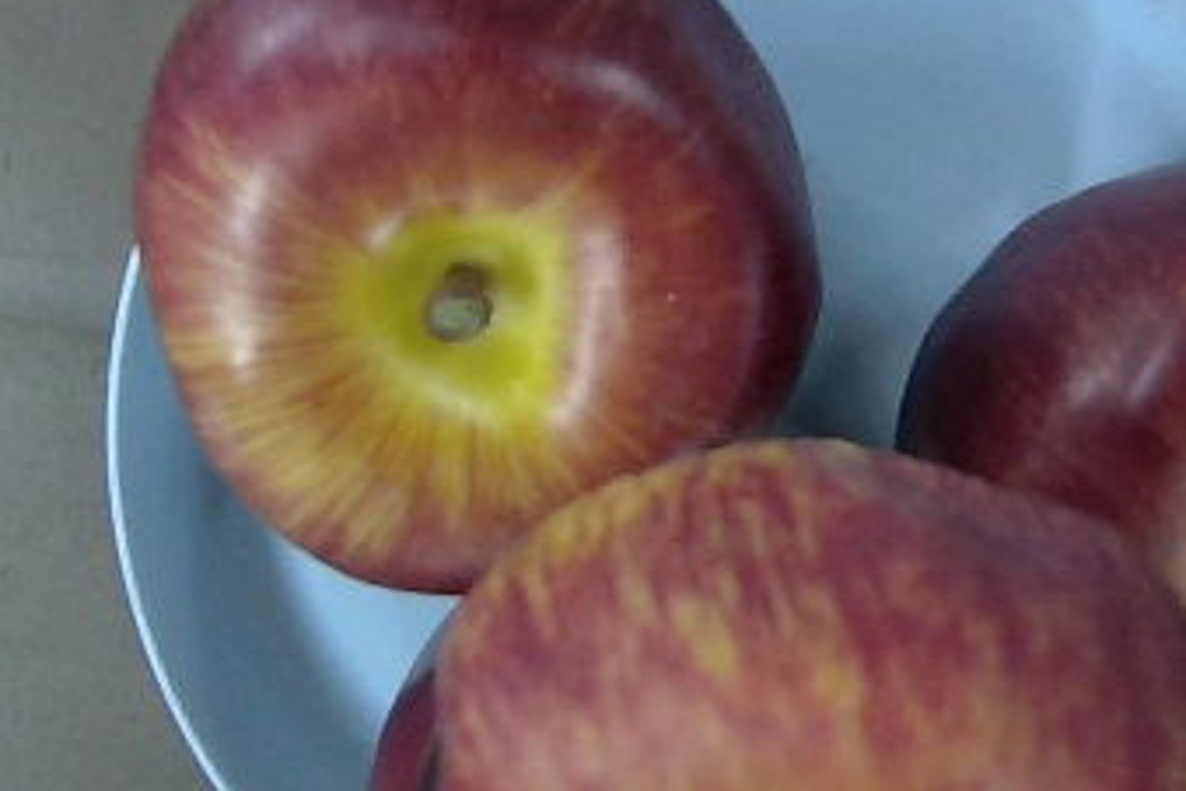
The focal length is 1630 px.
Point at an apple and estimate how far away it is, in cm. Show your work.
Location: (474, 215)
Edge pixels: (173, 368), (755, 53)
Span in the image = √((755 − 173)² + (368 − 53)²) = 662 px
True span ≈ 6.9 cm
Distance from the camera = focal length × true span / span in the image = 1630 × 6.9 / 662 = 17.0 cm
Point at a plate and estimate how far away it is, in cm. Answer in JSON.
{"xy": [1002, 12], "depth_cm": 22.1}
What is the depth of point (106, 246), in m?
0.234
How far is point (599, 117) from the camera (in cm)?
15.9
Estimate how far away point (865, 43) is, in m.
0.224
